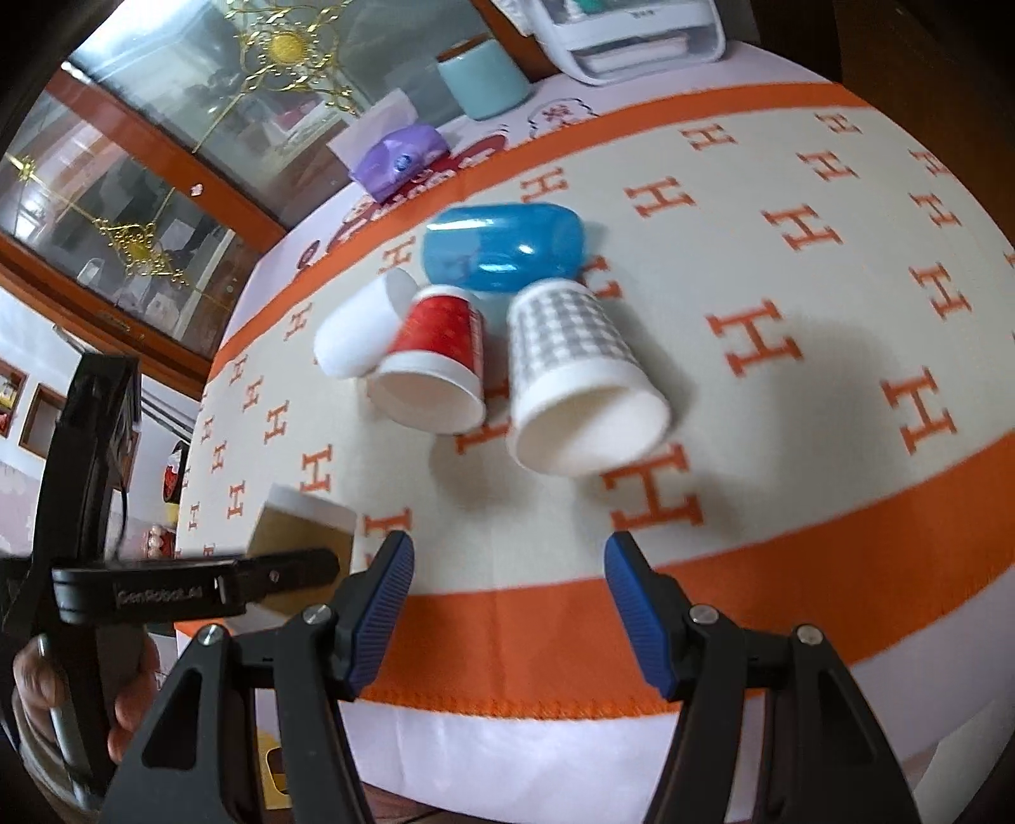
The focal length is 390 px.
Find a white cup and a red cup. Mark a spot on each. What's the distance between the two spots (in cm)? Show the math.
White cup: pixel (587, 410), depth ≈ 18.9 cm
Red cup: pixel (431, 396), depth ≈ 22.9 cm
Offset in the image plane ≈ 8.6 cm
Depth offset = 22.9 - 18.9 = 4.0 cm
Total distance = sqrt(offset in the image plane^2 + depth offset^2) = sqrt(8.6^2 + 4.0^2) = 9.5 cm
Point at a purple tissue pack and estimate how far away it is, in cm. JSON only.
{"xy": [413, 147], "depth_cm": 41.5}
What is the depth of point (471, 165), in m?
0.39
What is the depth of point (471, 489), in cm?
23.3
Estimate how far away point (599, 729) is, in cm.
15.1
